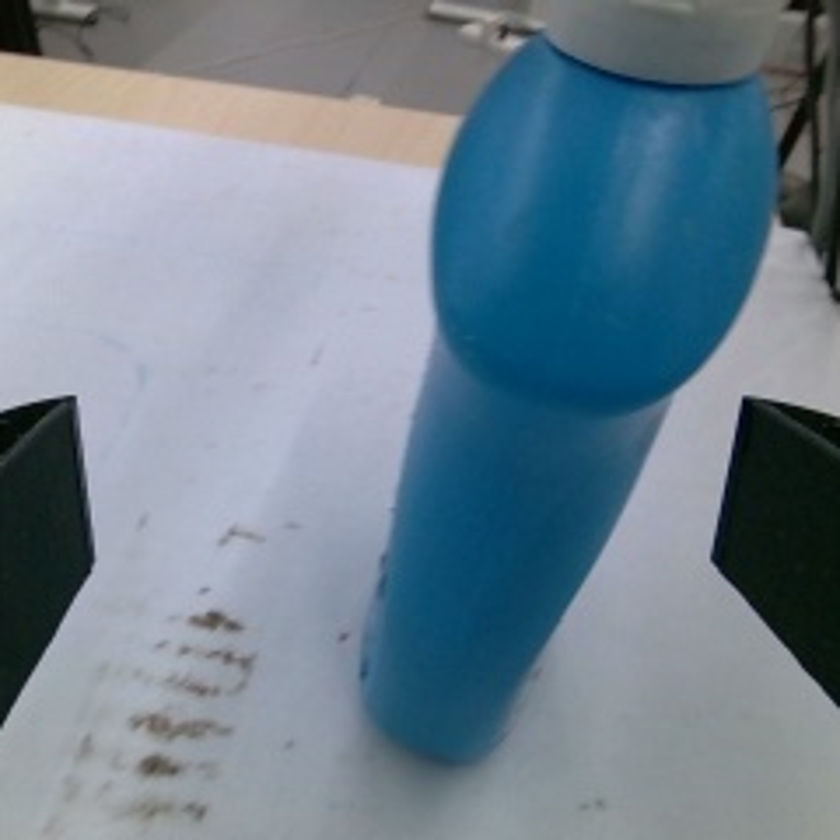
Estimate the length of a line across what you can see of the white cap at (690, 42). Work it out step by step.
Physical size ~ 2.8 cm
Edges: (554, 42), (768, 42)
Size in pixels = 768 - 554 = 214 px
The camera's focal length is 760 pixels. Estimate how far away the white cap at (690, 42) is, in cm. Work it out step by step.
Distance = focal length * physical size / size in pixels = 760 * 2.8 / 214 = 9.9 cm
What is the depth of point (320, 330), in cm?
33.7
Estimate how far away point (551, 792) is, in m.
0.204
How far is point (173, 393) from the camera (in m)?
0.306
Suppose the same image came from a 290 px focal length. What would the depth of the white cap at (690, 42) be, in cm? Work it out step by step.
Distance = focal length * physical size / size in pixels = 290 * 2.8 / 214 = 3.8 cm
